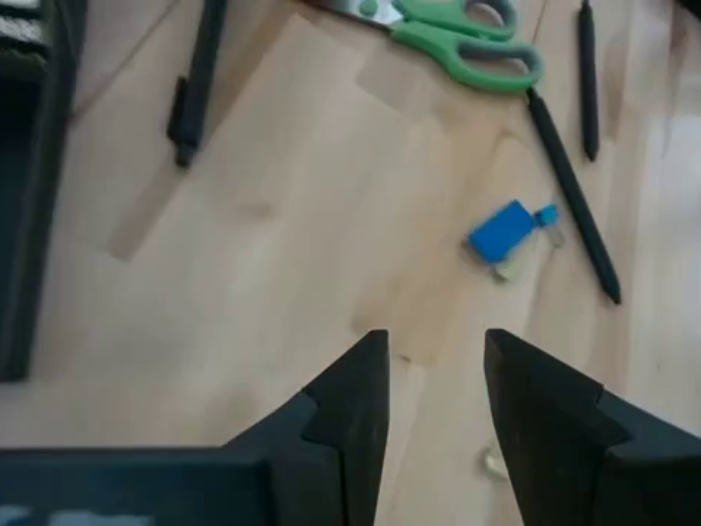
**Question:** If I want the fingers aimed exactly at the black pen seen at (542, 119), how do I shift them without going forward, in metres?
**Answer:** right: 0.082 / up: 0.042

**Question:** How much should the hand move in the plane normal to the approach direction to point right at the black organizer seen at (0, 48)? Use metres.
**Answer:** left: 0.137 / up: 0.070

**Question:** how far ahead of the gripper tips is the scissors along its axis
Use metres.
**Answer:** 0.214

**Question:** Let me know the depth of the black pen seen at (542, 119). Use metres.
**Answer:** 0.297

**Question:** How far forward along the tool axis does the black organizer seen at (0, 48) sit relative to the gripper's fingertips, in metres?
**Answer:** 0.068

